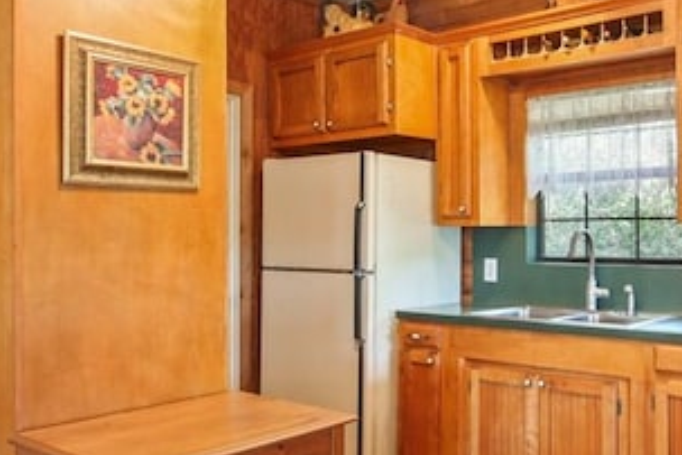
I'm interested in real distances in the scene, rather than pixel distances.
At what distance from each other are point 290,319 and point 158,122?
1802 mm

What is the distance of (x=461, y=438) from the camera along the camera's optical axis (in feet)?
10.8

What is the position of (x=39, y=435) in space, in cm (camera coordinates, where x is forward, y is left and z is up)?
(204, 76, -54)

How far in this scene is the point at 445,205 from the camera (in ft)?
12.4

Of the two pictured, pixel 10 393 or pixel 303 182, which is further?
pixel 303 182

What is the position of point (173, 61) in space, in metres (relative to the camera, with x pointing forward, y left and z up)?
(2.38, 0.50, 0.52)

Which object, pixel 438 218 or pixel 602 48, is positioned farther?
pixel 438 218

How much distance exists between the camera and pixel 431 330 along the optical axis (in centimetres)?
346

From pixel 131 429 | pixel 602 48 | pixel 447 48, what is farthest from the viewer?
pixel 447 48

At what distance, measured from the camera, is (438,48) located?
149 inches

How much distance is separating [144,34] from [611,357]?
2.05 metres

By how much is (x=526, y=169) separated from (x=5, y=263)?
2475mm

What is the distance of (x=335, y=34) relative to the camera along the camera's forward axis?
403 cm

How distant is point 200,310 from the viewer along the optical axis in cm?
245

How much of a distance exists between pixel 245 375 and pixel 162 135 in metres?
2.18

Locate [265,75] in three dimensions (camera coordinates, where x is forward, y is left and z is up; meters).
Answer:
(4.36, 0.41, 0.90)

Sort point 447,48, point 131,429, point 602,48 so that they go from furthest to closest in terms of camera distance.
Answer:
point 447,48 → point 602,48 → point 131,429

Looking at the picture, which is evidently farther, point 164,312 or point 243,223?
point 243,223

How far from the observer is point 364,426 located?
359 centimetres

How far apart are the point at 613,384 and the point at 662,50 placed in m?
1.45

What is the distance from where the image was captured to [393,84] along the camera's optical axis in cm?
365

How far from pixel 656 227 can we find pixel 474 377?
1.14 metres

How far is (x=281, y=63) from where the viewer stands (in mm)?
4278
